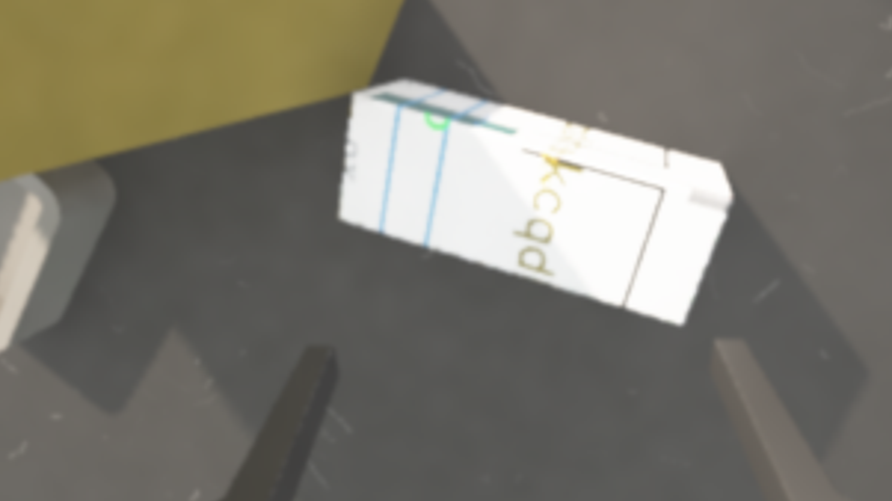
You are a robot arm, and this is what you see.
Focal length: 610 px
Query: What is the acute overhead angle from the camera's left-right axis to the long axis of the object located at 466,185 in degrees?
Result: 11
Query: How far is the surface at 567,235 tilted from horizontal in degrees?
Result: 0
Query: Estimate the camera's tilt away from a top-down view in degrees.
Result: 28
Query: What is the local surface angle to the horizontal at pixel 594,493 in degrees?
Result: 0
